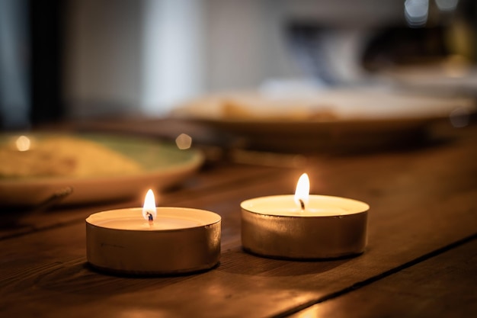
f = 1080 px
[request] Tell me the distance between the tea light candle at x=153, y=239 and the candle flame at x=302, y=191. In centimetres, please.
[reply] 5.7
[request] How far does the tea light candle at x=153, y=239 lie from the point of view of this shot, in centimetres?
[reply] 30.2
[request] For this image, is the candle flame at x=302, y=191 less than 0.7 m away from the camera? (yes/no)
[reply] yes
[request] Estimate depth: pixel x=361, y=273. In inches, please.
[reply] 12.3
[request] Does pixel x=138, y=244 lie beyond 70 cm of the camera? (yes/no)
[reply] no
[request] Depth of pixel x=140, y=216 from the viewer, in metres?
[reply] 0.326
